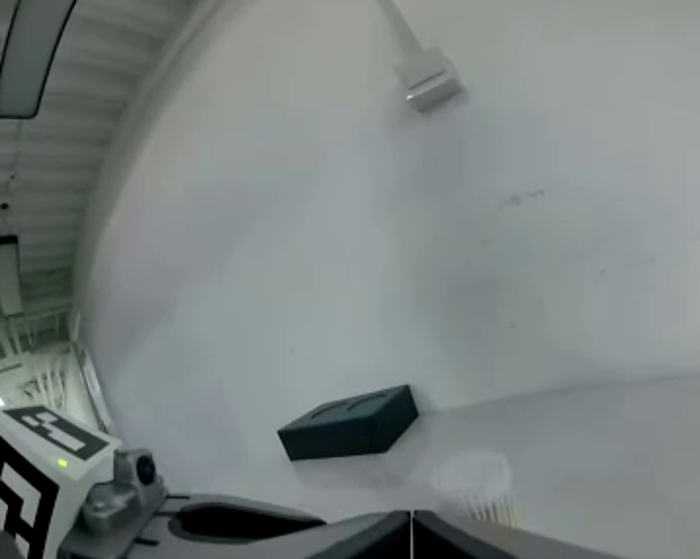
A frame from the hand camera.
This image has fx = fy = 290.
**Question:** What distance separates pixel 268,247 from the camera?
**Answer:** About 71.4 cm from the camera.

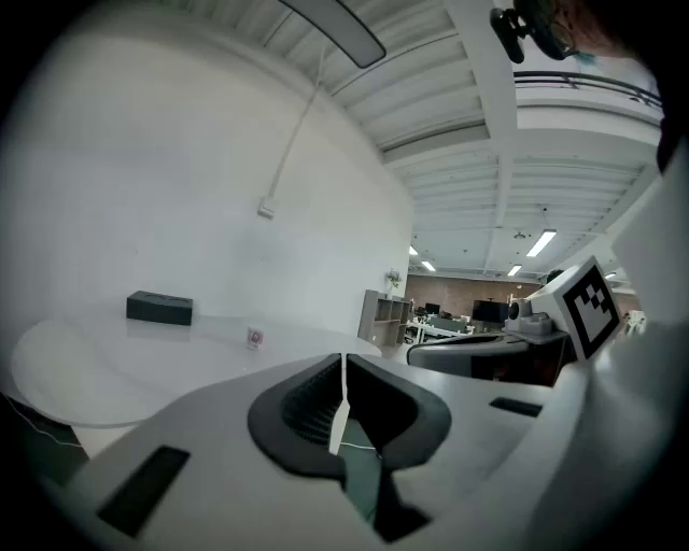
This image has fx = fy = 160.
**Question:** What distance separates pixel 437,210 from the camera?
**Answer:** About 240.0 cm from the camera.

